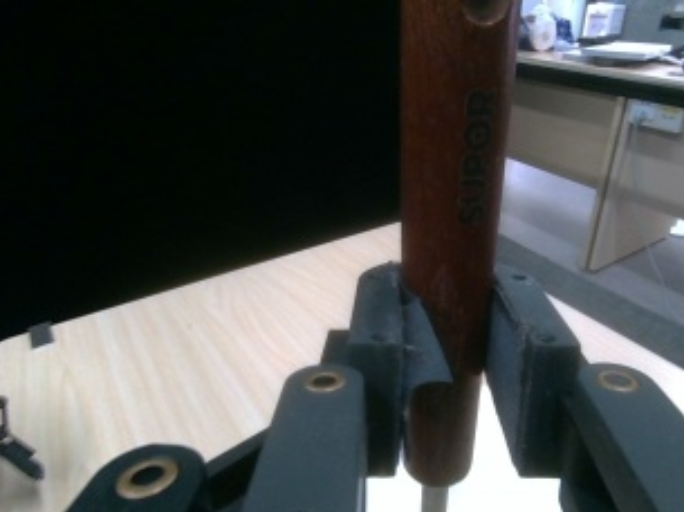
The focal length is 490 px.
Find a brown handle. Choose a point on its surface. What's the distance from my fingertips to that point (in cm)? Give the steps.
Where the fingertips would meet: pixel (434, 306), depth: about 11.2 cm
Brown handle: pixel (458, 34), depth: about 7.4 cm
Ahead = object depth - fingertip depth = 7.4 - 11.2 = -3.8 cm
Right of the fingertips: about 0.1 cm
Down from the fingertips: about -4.4 cm
Straight-line distance = sqrt(ahead^2 + right^2 + down^2) = sqrt((-3.8)^2 + 0.1^2 + (-4.4)^2) = 5.8 cm
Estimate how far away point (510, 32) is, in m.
0.076
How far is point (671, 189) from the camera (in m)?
1.746
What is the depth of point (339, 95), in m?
1.284
